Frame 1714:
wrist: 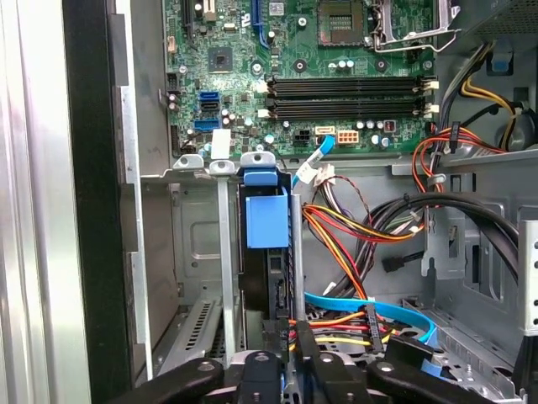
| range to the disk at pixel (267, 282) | 17 cm |
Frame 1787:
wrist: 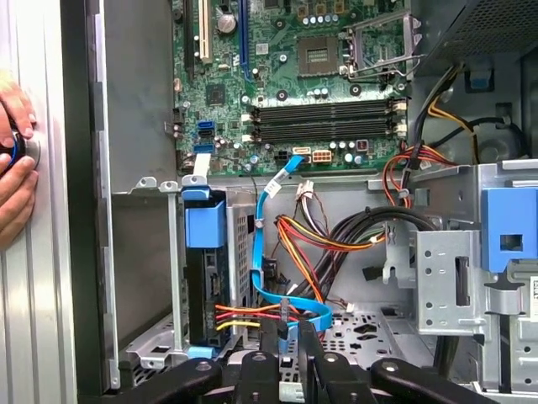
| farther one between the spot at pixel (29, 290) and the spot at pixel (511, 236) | the spot at pixel (29, 290) |
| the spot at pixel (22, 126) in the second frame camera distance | 40 cm |
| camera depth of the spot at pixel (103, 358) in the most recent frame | 22 cm |
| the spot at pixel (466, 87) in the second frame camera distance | 33 cm |
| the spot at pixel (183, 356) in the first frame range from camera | 21 cm |
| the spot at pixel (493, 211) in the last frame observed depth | 18 cm |
